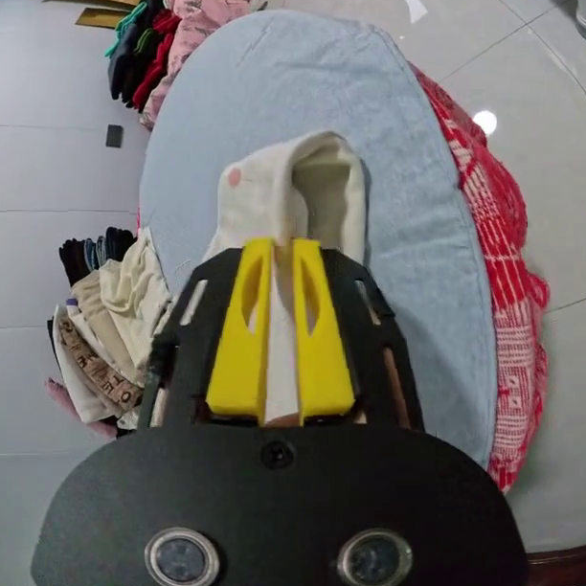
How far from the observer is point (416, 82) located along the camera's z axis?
0.143m

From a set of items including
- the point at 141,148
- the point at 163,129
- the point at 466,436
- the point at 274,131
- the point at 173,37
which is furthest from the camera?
the point at 141,148

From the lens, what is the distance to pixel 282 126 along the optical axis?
0.249m

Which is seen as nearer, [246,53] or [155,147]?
[246,53]

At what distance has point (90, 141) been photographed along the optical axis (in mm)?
1144

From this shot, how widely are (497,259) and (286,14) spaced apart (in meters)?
0.367

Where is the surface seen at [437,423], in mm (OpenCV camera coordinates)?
(102, 95, 166)

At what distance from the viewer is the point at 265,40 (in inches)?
9.94

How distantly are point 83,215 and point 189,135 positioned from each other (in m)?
1.124

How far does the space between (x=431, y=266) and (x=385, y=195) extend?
0.196ft

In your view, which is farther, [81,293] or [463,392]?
[81,293]

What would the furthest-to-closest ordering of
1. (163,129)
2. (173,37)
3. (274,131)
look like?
(173,37), (163,129), (274,131)

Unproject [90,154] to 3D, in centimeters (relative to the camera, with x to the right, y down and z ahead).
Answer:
(-119.1, -76.7, 114.8)

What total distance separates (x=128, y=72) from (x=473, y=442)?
1.840 m

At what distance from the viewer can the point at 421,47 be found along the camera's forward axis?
29.39 inches

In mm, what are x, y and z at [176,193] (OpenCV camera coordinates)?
(-263, -217, 540)

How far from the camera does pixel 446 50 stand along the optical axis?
68.3cm

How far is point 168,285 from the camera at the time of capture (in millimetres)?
642

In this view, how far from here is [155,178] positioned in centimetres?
71.6

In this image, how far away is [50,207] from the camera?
0.998 m

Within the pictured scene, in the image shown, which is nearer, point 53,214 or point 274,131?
point 274,131

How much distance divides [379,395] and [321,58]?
0.284m

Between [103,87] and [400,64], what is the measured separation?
2078 mm
